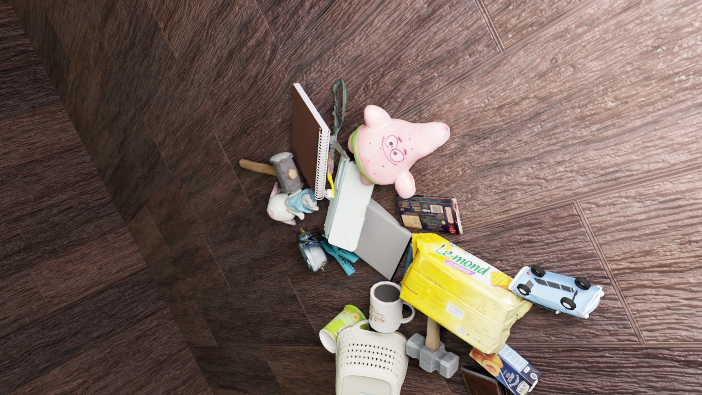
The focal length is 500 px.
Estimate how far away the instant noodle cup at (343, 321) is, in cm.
134.1
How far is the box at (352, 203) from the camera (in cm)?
111.4
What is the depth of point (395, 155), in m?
0.897
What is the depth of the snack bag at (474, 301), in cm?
95.8
